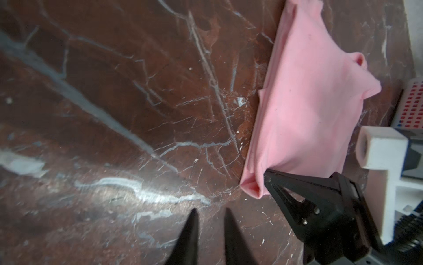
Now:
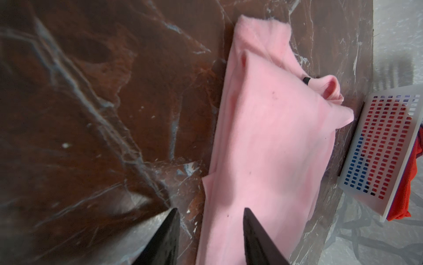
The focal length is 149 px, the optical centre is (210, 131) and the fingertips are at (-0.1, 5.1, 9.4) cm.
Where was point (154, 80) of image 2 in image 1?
[227, 41]
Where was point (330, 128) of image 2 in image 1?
[356, 91]
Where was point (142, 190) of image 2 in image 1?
[216, 105]
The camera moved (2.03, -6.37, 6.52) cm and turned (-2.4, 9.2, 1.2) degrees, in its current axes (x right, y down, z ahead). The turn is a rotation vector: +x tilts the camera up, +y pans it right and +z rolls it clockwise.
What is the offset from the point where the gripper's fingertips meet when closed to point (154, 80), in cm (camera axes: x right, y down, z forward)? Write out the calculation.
Match in image 1: (227, 41)
Lens distortion: small
With the camera's turn undone = (227, 41) rotated by (2.4, -9.2, -1.2) degrees = (201, 33)
Disparity in x = 201 - 154 = 47 px
Pixels from centre = 201 - 210 = -9 px
Depth = (focal length * move right - pixels from centre * move ahead) / disparity = (149 * 2.03 - (-9) * 6.52) / 47 = (302.47 - (-58.68)) / 47 = 361.15 / 47 = 7.7 cm
Right of the camera = (x - centre x) * depth / focal length = (154 - 210) * 7.7 / 149 = -2.9 cm
Down from the camera = (y - centre y) * depth / focal length = (80 - 131) * 7.7 / 149 = -2.6 cm
Offset = (right, down, depth) - fingertips = (-2.9, -2.6, 7.7) - (-0.1, 5.1, 9.4) = (-2.8, -7.7, -1.7) cm
Is that point where the fingertips would close? no
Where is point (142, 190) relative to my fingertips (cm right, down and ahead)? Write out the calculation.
Match in image 1: (216, 105)
Lens distortion: small
With the camera's turn undone = (216, 105) rotated by (2.4, -9.2, -1.2) degrees = (191, 98)
Disparity in y = 98 - 190 = -92 px
Pixels from centre = 98 - 131 = -33 px
Depth = (focal length * move down - pixels from centre * move ahead) / disparity = (149 * (-6.37) - (-33) * 6.52) / (-92) = (-949.13 - (-215.16)) / (-92) = -733.97 / (-92) = 8.0 cm
Right of the camera: about -3.7 cm
Down from the camera: about 2.9 cm
Offset = (right, down, depth) - fingertips = (-3.7, 2.9, 8.0) - (-0.1, 5.1, 9.4) = (-3.6, -2.2, -1.4) cm
Is that point where the fingertips would close? no
